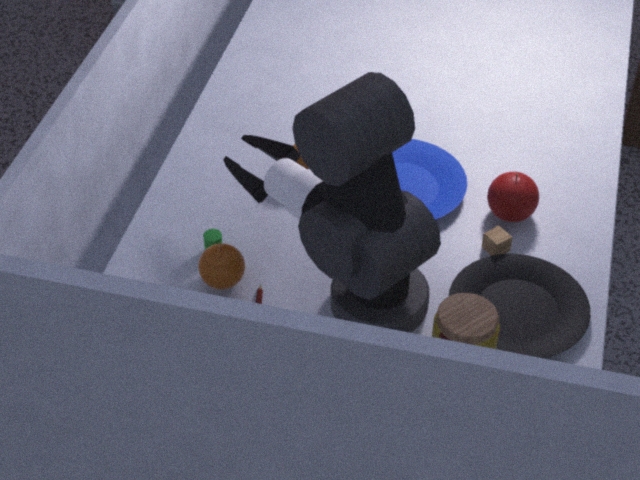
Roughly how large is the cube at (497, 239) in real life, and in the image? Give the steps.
True size ≈ 4.1 cm
Edge pixels: (486, 251), (505, 232)
Size in pixels = √((505 − 486)² + (251 − 232)²) = 27 px
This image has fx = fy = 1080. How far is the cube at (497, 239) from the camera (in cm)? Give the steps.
Depth = focal length × true size / size in pixels = 1080 × 4.1 / 27 = 164.0 cm
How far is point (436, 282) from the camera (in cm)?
161.2
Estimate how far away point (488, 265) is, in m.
1.621
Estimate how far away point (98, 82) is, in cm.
171.4
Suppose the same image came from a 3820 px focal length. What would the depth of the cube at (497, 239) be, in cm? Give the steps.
Depth = focal length × true size / size in pixels = 3820 × 4.1 / 27 = 580.1 cm
